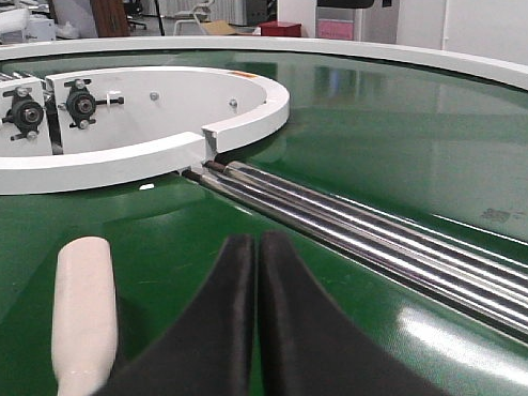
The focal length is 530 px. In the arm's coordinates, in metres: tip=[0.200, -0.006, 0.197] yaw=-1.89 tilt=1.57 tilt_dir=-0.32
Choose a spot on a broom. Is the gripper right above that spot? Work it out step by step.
Broom: at (83, 317)
Going straight down, the gripper lands: below the picture
Offset right in the picture ≈ -0.102 m
Offset up in the picture ≈ 0.160 m
Picture right, in the arm's axes = (cos(yaw), sin(yaw)) = (cos(-1.89), sin(-1.89)) = (-0.314, -0.949)
Picture up, in the arm's axes = (-sin(yaw), cos(yaw)) = (0.949, -0.314)
Move = offset right × picture right + offset up × picture up = -0.102 × (-0.314, -0.949) + 0.160 × (0.949, -0.314) = (0.184, 0.047) m
New position = tip + move = (0.200, -0.006) + (0.184, 0.047) = (0.384, 0.041) m
Length of the move = √(0.184² + 0.047²) = 0.190 m
Lined up (within 0.02 m)? 0.190 ≥ 0.02, so no
